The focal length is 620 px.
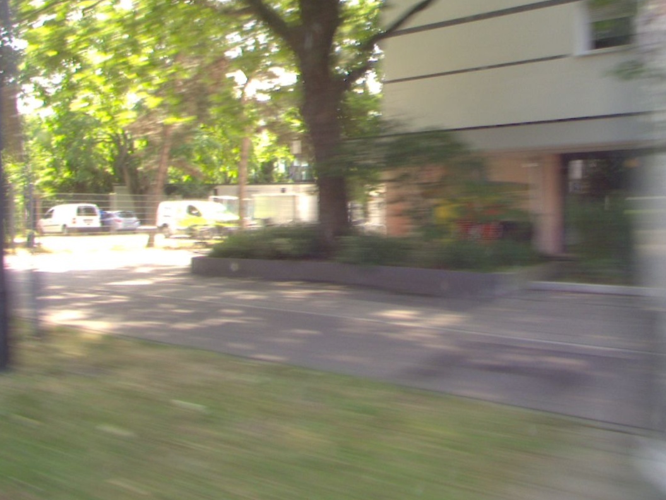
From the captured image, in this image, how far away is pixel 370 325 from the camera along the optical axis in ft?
22.9

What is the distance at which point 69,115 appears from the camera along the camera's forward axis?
4394cm

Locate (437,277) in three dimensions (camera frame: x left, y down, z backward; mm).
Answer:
(-1572, 386, -9114)

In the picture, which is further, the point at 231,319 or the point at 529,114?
the point at 529,114

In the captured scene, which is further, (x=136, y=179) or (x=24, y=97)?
(x=136, y=179)

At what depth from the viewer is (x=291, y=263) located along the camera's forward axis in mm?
11051

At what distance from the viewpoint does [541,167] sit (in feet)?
49.4

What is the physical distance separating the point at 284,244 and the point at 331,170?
61.4 inches

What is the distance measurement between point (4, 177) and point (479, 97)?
12593 mm

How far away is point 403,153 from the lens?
366 inches

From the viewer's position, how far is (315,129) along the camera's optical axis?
450 inches

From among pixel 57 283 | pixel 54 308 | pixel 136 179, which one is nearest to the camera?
pixel 54 308

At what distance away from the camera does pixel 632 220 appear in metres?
8.71

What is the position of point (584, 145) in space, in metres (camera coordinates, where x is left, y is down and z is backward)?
(-5.53, -2.21, -12.92)

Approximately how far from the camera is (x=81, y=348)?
6758mm

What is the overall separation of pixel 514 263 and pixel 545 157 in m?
6.65

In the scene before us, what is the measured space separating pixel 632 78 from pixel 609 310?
3.56 metres

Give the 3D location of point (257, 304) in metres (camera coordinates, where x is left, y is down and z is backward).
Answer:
(0.98, 0.70, -8.74)

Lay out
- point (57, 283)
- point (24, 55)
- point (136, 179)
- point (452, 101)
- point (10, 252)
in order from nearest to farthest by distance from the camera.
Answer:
point (10, 252) → point (24, 55) → point (57, 283) → point (452, 101) → point (136, 179)

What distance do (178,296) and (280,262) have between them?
206cm

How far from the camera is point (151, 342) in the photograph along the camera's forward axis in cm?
674

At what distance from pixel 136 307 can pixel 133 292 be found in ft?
4.77

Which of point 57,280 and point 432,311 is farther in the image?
point 57,280
